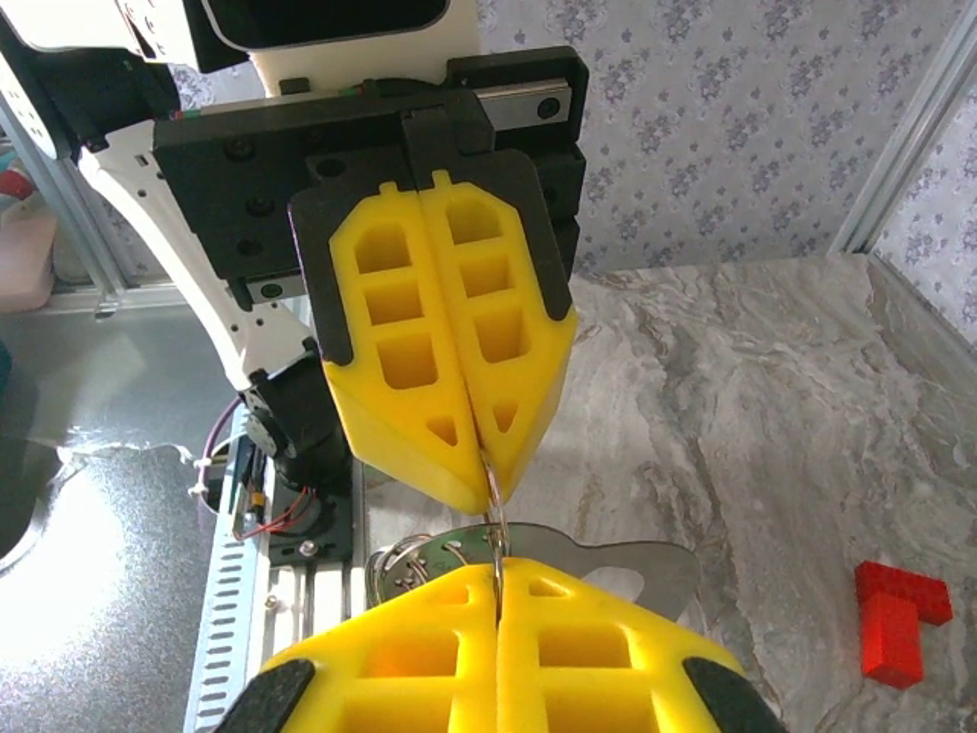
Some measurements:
Can you estimate how long the red block is, in centimetres?
Answer: 6.6
